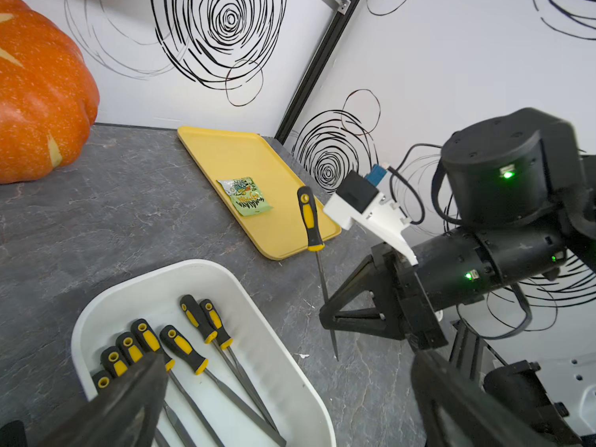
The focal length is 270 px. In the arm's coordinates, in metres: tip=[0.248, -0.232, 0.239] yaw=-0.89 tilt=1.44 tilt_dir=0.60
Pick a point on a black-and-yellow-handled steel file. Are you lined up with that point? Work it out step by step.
Black-and-yellow-handled steel file: at (170, 335)
Going straight down, the gripper lands: below the picture
Offset right in the picture ≈ -0.029 m
Offset up in the picture ≈ 0.119 m
Picture right, in the arm's axes = (cos(yaw), sin(yaw)) = (cos(-0.89), sin(-0.89)) = (0.629, -0.777)
Picture up, in the arm's axes = (-sin(yaw), cos(yaw)) = (0.777, 0.629)
Move = offset right * picture right + offset up * picture up = -0.029 * (0.629, -0.777) + 0.119 * (0.777, 0.629) = (0.074, 0.097) m
Target = tip + move = (0.248, -0.232) + (0.074, 0.097) = (0.322, -0.135) m
Length of the move = sqrt(0.074^2 + 0.097^2) = 0.122 m
Lined up (within 0.02 m)? 0.122 >= 0.02, so no
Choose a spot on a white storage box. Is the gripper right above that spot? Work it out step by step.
White storage box: at (147, 296)
Going straight down, the gripper lands: below the picture
Offset right in the picture ≈ -0.067 m
Offset up in the picture ≈ 0.141 m
Picture right, in the arm's axes = (cos(yaw), sin(yaw)) = (cos(-0.89), sin(-0.89)) = (0.629, -0.777)
Picture up, in the arm's axes = (-sin(yaw), cos(yaw)) = (0.777, 0.629)
Move = offset right * picture right + offset up * picture up = -0.067 * (0.629, -0.777) + 0.141 * (0.777, 0.629) = (0.067, 0.141) m
Target = tip + move = (0.248, -0.232) + (0.067, 0.141) = (0.315, -0.091) m
Length of the move = sqrt(0.067^2 + 0.141^2) = 0.156 m
Lined up (within 0.02 m)? 0.156 >= 0.02, so no
